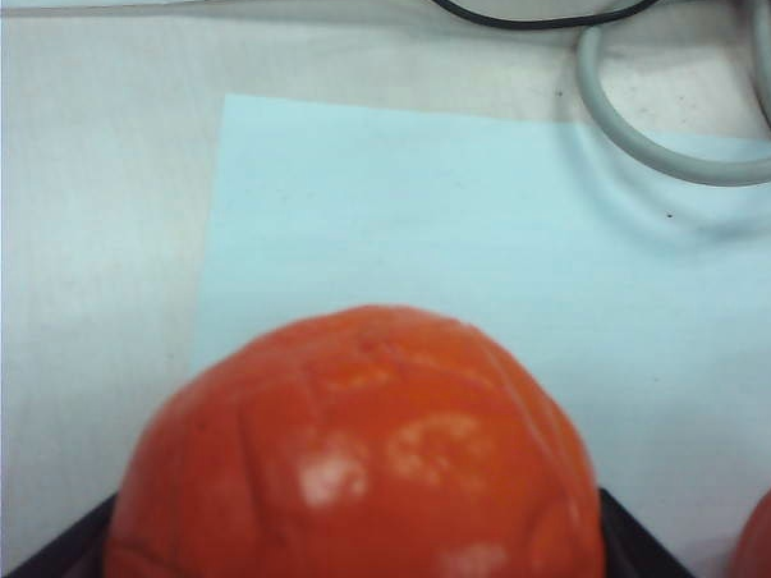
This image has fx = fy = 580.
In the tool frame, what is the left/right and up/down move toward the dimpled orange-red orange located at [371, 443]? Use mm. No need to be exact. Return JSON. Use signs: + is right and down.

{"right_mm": 4, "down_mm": -30}

